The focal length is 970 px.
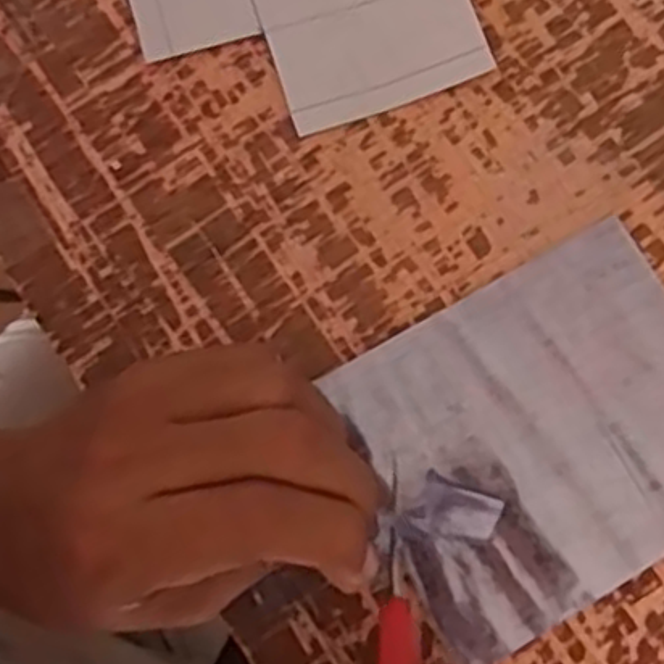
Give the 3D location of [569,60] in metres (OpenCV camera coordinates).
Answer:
(0.091, -0.104, 0.355)

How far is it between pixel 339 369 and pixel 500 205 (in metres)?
0.083

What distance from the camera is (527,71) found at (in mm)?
356

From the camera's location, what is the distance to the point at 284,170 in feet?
1.180

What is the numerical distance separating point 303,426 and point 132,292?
0.399 feet

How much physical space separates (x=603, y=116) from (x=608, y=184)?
0.088 ft

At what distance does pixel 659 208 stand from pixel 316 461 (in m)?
0.165

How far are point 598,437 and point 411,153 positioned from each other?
12.2cm

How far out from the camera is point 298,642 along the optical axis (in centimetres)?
32.9

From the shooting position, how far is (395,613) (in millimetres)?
280

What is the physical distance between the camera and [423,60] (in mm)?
358

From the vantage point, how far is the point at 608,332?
33.1cm

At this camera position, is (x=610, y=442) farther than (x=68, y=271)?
No

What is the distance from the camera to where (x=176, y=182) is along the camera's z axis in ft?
1.193

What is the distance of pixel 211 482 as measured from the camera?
0.263 metres

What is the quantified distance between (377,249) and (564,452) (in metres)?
0.096

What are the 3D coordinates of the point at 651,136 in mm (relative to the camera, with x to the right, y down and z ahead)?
(119, -73, 346)

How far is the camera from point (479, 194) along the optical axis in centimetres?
34.9

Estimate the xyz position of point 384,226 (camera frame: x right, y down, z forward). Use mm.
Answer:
(20, -39, 351)
